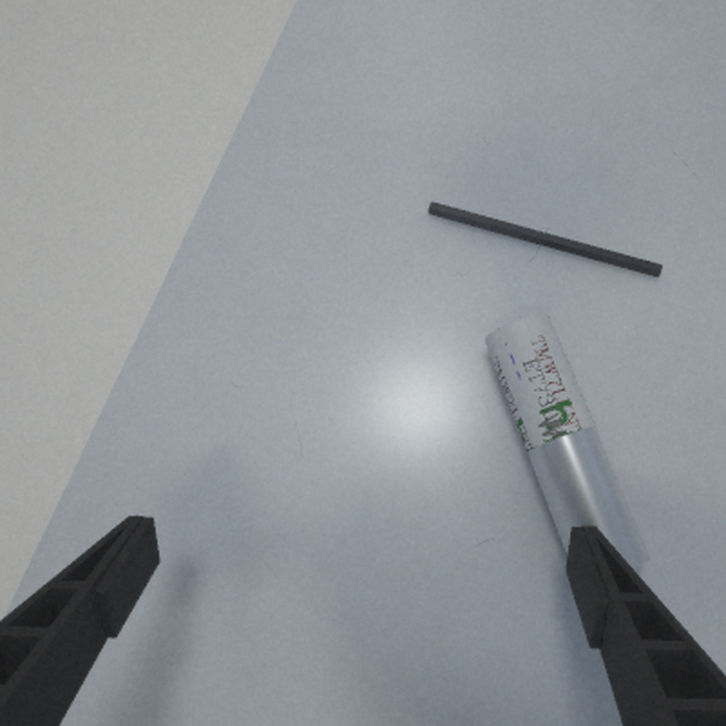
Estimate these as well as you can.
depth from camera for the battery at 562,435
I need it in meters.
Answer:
Looking through the camera, the battery at 562,435 is about 0.149m away.
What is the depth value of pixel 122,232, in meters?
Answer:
From the lens, pixel 122,232 is about 0.198m away.
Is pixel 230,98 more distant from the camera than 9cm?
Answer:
yes
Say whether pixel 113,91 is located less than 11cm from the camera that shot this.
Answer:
no
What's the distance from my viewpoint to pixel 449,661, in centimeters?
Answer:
The depth of pixel 449,661 is 15.6cm.
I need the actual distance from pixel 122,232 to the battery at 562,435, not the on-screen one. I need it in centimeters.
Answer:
The real-world distance between pixel 122,232 and the battery at 562,435 is approximately 14.1cm.
